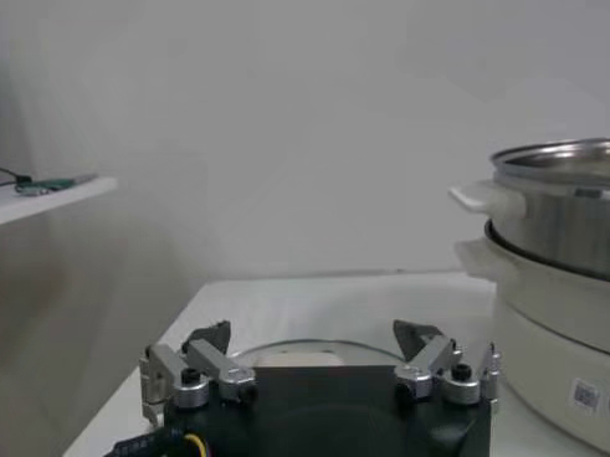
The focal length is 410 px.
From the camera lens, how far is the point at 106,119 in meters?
0.720

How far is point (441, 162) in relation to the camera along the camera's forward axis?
0.673 metres

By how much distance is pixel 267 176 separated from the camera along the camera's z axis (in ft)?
2.339

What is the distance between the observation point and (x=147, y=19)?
0.670m

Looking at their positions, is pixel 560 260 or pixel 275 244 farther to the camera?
pixel 275 244

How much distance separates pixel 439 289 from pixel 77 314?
0.714 metres

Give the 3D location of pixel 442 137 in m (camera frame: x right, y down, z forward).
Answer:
(0.219, -0.145, 0.663)

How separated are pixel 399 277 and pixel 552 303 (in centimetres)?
38.4

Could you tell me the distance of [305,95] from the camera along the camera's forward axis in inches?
26.41

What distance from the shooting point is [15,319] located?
85.3 centimetres

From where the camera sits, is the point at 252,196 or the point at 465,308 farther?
the point at 252,196

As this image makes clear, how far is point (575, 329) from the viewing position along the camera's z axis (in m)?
0.309

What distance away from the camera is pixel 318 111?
2.215ft

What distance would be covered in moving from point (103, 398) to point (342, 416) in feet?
3.014

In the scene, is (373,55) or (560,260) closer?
(560,260)

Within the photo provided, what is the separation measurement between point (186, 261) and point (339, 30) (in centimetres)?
48.1

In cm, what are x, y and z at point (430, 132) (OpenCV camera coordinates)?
(19.9, -15.3, 66.3)

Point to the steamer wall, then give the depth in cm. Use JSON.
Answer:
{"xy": [599, 211], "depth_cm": 27.8}
